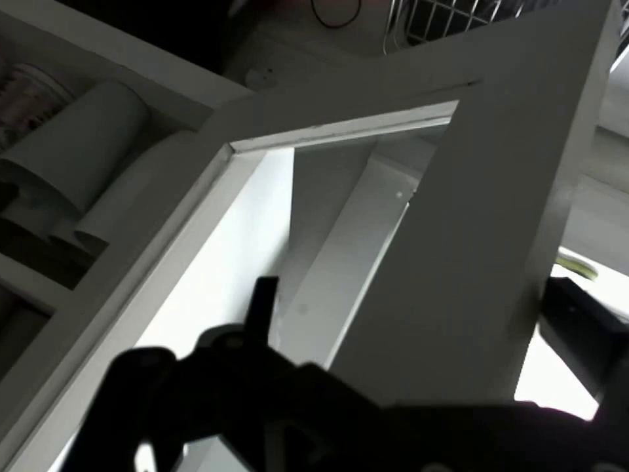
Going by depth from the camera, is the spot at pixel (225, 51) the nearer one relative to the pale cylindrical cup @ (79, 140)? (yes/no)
no
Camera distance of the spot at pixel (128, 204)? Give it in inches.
17.5 in
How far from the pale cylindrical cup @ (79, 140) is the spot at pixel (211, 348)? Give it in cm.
40.6 cm
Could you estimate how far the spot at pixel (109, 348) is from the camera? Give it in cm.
28.2 cm
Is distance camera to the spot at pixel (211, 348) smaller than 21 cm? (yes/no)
yes
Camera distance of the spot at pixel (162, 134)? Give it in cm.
53.1 cm
